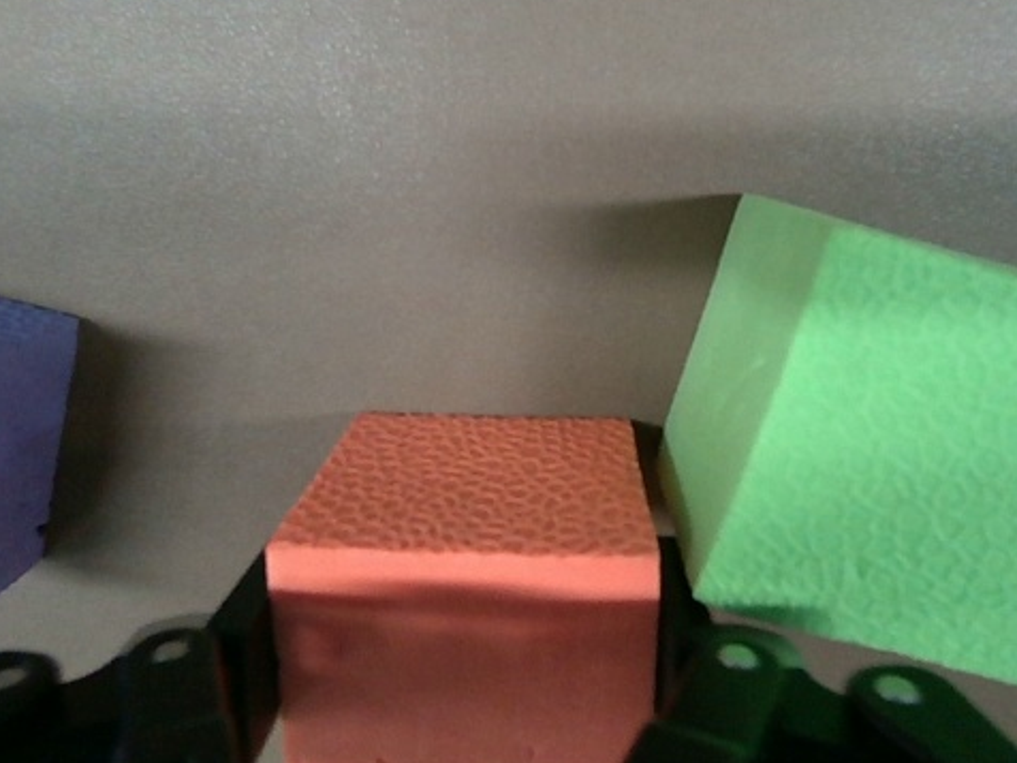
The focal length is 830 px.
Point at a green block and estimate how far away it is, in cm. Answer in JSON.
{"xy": [932, 452], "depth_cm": 11.3}
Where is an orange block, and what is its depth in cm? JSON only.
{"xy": [466, 563], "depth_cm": 12.6}
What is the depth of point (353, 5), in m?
0.165
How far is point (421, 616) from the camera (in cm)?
12.8
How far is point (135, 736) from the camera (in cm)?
8.8
